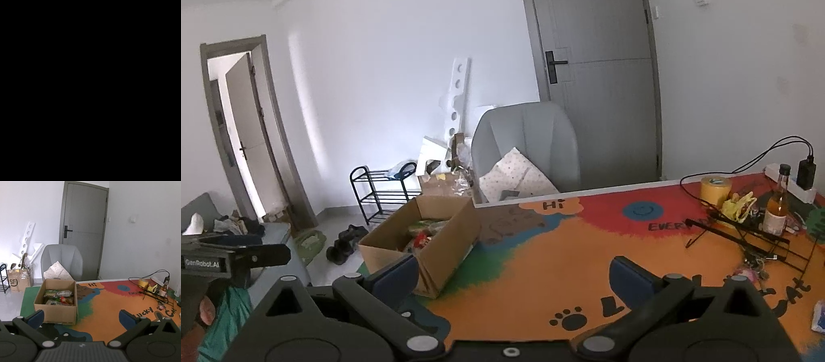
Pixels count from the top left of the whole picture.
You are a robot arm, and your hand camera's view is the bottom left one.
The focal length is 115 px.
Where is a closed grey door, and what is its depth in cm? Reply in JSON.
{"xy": [84, 231], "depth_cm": 198.1}
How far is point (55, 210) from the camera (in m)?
1.66
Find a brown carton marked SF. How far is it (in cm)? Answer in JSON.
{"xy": [19, 280], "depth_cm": 172.4}
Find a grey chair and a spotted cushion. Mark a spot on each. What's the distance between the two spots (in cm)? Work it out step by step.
Grey chair: at (62, 260), depth ≈ 127.1 cm
Spotted cushion: at (58, 272), depth ≈ 121.0 cm
Difference in the image plane ≈ 13.7 cm
Depth difference = 127.1 - 121.0 = 6.1 cm
Distance = √(difference in the image plane² + depth difference²) = √(13.7² + 6.1²) = 15.0 cm
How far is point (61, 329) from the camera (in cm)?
40.5
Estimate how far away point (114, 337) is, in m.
0.39
